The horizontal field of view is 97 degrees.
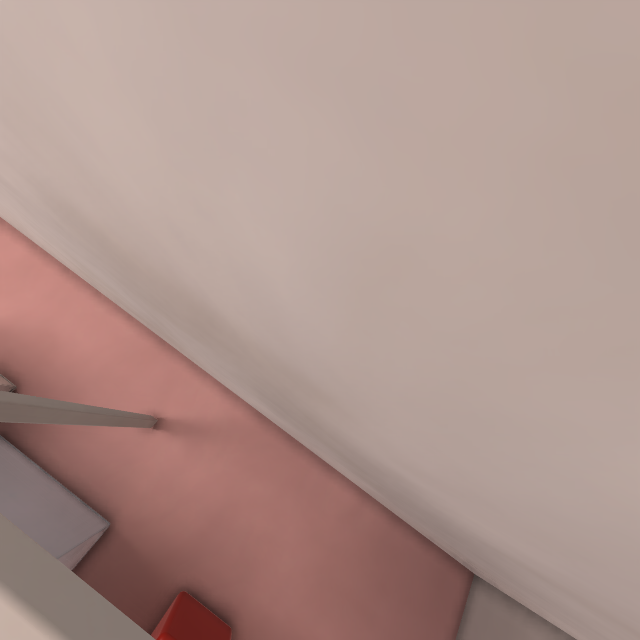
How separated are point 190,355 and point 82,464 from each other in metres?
0.449

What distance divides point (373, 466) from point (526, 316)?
1.377ft

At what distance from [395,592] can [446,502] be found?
86.0 cm

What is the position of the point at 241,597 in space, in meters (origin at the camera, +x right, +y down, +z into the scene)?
(-0.223, 0.789, 0.797)

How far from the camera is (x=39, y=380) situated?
881mm

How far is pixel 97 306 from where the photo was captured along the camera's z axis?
0.998 meters

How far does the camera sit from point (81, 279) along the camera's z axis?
102.0 centimetres

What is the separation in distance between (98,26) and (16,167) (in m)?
0.321

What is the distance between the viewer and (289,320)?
0.571ft

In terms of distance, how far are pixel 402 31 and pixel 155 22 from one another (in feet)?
0.221

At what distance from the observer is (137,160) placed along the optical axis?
13.1cm

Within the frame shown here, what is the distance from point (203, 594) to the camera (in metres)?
0.782

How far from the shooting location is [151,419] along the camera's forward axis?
85.4 cm

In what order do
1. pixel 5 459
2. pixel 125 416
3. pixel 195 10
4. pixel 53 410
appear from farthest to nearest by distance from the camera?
1. pixel 5 459
2. pixel 125 416
3. pixel 53 410
4. pixel 195 10

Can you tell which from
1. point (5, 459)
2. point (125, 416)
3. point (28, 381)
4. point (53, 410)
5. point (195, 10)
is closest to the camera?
point (195, 10)

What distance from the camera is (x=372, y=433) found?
0.272m

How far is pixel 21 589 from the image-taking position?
137 millimetres

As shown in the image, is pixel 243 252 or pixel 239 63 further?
pixel 243 252

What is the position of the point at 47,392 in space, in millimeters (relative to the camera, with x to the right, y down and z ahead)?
(-851, 226, 875)

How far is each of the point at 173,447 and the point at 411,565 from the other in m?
0.862

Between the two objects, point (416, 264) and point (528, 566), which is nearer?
point (416, 264)

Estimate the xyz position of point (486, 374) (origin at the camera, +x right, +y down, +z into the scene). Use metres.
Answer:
(0.061, 0.020, 0.103)
